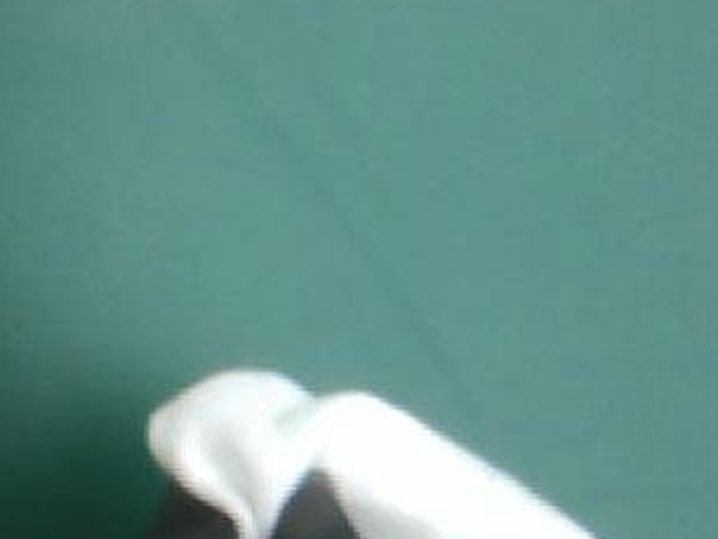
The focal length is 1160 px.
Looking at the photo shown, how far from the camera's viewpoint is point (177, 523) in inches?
4.01

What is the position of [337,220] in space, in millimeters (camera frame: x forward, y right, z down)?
(177, -3, -8)

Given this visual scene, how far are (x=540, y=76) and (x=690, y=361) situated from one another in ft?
0.170

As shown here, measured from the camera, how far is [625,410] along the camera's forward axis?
19.0 cm

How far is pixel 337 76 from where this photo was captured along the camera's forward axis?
180mm

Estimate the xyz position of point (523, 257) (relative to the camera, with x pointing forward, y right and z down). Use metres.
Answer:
(0.187, 0.026, -0.002)

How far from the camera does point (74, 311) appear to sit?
0.163 meters

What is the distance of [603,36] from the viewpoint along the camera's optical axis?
0.196m

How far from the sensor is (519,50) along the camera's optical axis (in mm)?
190

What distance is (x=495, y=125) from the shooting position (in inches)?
7.38

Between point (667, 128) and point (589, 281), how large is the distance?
3.0 cm

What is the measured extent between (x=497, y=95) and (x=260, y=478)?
0.096 m

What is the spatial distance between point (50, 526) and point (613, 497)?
8.7 cm

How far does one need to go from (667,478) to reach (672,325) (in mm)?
24

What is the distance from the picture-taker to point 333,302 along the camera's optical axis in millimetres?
176

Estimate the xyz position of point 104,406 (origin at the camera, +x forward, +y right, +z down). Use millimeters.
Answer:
(164, -36, 20)

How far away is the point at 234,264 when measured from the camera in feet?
0.563
